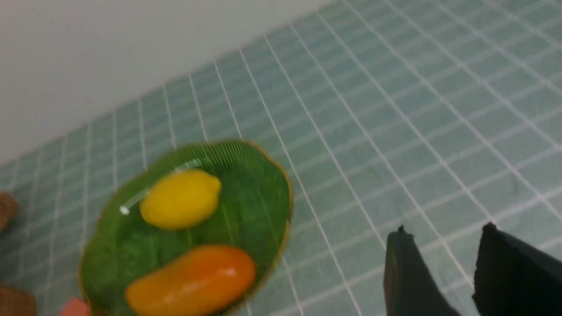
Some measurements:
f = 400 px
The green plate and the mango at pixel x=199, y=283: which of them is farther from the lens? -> The green plate
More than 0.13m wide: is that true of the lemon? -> No
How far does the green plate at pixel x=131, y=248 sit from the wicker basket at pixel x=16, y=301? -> 0.136m
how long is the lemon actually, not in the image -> 0.092m
